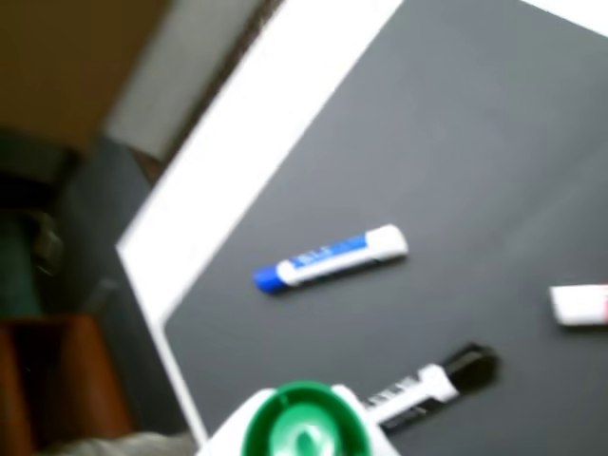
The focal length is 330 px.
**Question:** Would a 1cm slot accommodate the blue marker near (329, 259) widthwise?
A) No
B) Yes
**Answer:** A

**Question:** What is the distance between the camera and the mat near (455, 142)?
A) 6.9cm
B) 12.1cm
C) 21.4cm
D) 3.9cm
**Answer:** C

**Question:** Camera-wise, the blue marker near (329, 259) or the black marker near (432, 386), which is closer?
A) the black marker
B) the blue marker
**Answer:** A

